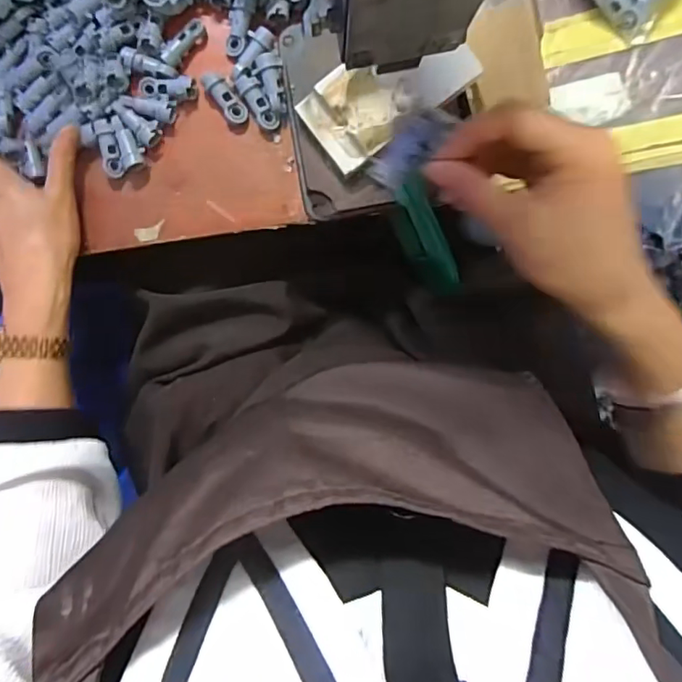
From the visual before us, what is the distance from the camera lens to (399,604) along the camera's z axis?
225 mm

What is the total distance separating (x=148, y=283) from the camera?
46.8cm

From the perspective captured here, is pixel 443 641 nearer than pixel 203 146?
Yes

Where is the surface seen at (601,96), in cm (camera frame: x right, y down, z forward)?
(18.2, -17.7, 37.8)

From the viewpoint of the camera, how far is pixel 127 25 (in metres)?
0.35

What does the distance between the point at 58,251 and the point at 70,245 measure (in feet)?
0.03

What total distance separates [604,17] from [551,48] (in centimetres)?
3.9

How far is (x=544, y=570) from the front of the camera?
0.23 meters

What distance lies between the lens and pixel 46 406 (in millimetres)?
350

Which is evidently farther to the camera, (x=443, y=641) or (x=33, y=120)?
(x=33, y=120)

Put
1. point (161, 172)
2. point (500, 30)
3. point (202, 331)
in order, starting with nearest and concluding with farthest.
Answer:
point (500, 30) → point (161, 172) → point (202, 331)

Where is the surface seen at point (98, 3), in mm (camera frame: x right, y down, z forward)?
(-183, -255, 339)

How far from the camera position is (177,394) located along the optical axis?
0.43 m

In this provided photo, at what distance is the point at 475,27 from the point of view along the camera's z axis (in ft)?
1.10

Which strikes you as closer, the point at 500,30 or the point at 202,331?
the point at 500,30

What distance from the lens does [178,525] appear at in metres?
0.22

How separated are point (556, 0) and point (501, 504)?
35.5cm

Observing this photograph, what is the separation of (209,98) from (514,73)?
0.21 metres

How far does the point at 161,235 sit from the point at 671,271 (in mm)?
857

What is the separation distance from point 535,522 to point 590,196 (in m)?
0.14

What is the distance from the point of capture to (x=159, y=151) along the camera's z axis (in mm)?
372

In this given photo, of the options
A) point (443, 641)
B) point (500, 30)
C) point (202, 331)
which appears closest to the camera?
point (443, 641)

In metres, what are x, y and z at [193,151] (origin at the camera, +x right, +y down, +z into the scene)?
(-0.114, -0.147, 0.375)
